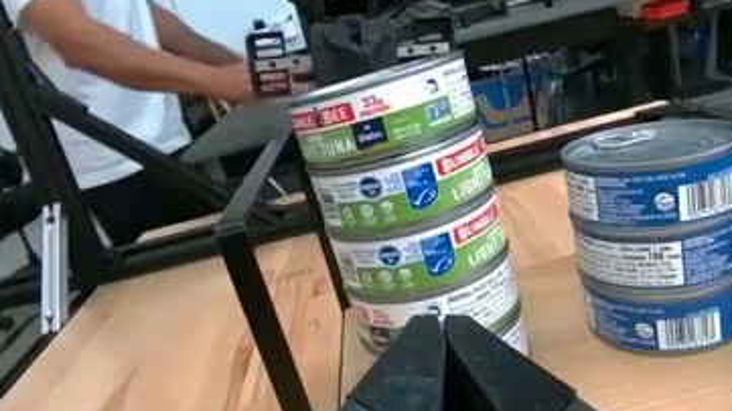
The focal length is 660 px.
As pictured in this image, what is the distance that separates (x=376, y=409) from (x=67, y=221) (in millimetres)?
765

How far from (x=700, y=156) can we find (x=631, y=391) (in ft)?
0.361

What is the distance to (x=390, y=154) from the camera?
0.277 meters

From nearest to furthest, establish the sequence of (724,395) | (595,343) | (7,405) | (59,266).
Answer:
1. (724,395)
2. (595,343)
3. (7,405)
4. (59,266)

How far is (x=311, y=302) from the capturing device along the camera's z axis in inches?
22.99

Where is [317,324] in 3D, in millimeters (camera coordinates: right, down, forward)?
(-39, 98, 537)

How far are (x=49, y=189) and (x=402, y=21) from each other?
44.1cm

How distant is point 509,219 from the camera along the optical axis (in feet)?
2.109

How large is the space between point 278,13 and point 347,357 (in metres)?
2.918

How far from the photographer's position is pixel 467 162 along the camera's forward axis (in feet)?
0.955

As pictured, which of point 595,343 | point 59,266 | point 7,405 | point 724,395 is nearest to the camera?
point 724,395

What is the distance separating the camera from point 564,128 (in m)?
0.900

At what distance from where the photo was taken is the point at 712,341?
30.5 cm

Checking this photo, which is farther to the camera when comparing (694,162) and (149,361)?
(149,361)

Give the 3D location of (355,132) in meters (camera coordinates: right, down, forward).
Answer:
(-0.004, -0.030, 0.277)

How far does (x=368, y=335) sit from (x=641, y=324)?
0.434 ft

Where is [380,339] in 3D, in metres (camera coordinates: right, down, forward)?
(0.007, 0.064, 0.314)

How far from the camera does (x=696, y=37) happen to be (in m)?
2.679

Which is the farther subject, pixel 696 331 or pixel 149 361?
pixel 149 361

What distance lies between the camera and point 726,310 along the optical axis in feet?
0.991

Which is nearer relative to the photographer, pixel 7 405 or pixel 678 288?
pixel 678 288

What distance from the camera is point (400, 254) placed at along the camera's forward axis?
0.290m

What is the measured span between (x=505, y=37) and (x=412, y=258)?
0.869 m
